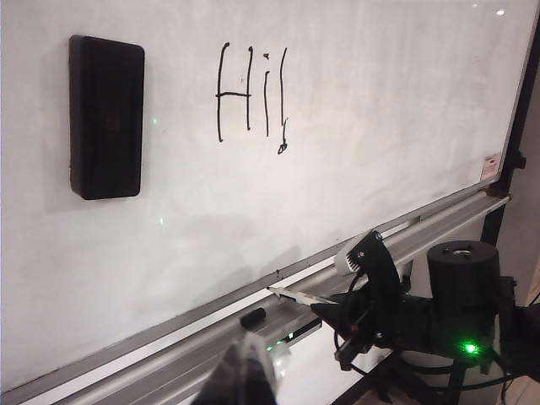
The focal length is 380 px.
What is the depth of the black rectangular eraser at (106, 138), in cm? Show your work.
Physical size ~ 12.3 cm
Edge pixels: (106, 40), (106, 197)
Size in the image = 197 - 40 = 157 px
Distance from the camera = focal length * physical size / size in the image = 380 * 12.3 / 157 = 29.8 cm
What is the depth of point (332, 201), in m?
0.581
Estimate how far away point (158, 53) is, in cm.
33.6
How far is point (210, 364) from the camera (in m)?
0.434
